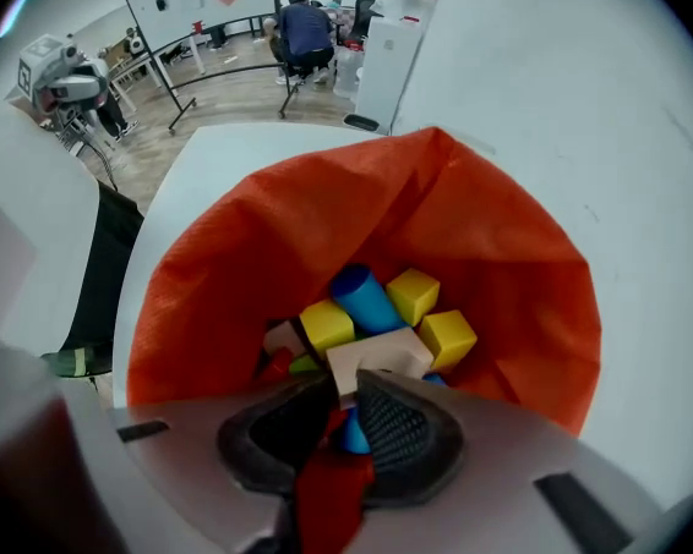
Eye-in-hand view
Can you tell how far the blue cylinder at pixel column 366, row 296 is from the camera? Looks like 0.114 meters.
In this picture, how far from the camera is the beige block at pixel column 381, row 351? Roughly 0.119 meters.
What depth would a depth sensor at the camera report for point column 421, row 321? I'd say 0.140 meters.
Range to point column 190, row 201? Roughly 0.233 meters from the viewpoint.
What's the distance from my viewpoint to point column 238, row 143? Maybe 0.263 meters.
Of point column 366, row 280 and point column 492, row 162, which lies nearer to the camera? I'd say point column 366, row 280.
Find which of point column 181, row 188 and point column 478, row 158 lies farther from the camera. My answer is point column 181, row 188.
